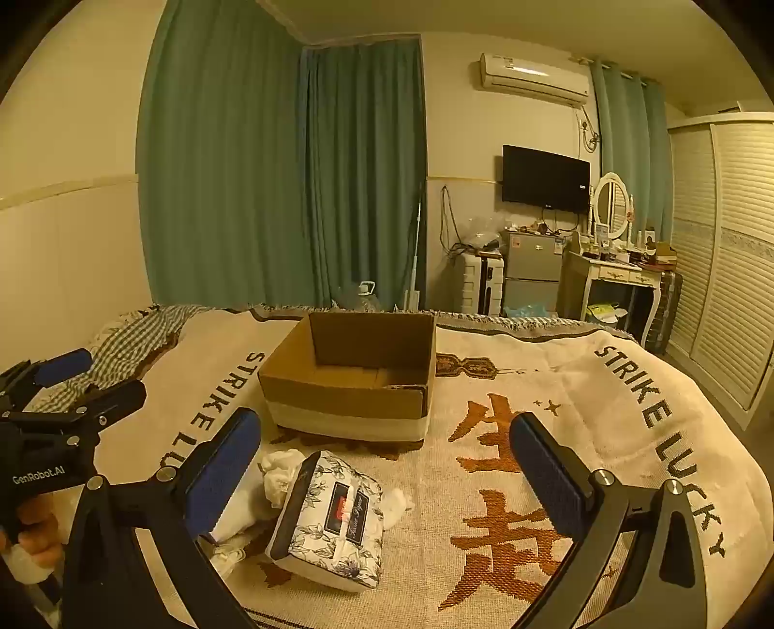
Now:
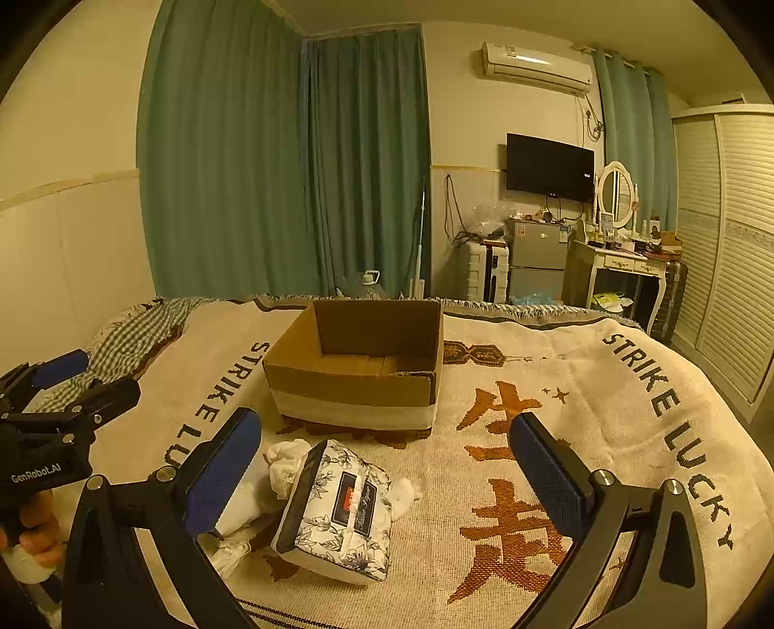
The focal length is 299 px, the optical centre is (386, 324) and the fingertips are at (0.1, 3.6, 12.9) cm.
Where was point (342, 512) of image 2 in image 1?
[335, 520]
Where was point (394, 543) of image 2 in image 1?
[386, 552]
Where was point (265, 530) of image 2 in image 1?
[259, 537]
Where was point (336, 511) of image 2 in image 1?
[329, 519]
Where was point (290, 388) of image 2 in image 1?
[284, 399]
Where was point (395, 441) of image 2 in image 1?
[388, 452]
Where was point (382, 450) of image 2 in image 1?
[375, 461]
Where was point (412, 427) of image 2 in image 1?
[404, 439]
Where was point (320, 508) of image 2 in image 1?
[313, 516]
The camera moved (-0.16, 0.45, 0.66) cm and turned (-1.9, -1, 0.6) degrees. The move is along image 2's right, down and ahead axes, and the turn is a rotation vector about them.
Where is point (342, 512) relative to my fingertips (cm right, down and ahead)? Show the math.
In image 1: (335, 520)
Lens distortion: too large to triangulate
Depth by eye ≈ 18.9 cm
Right of the camera ≈ -3.3 cm
Down from the camera ≈ 13.9 cm
Offset = (right, down, depth) - fingertips = (-3.3, 13.9, 18.9) - (0.1, 3.6, 12.9) = (-3.4, 10.3, 6.0) cm
If I closed now, would that point be between the fingertips? no
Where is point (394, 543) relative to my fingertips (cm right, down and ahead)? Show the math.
In image 1: (386, 552)
Lens distortion: too large to triangulate
Depth by eye ≈ 22.8 cm
Right of the camera ≈ 0.8 cm
Down from the camera ≈ 20.8 cm
Offset = (right, down, depth) - fingertips = (0.8, 20.8, 22.8) - (0.1, 3.6, 12.9) = (0.7, 17.2, 9.9) cm
If I closed now, would that point be between the fingertips? no
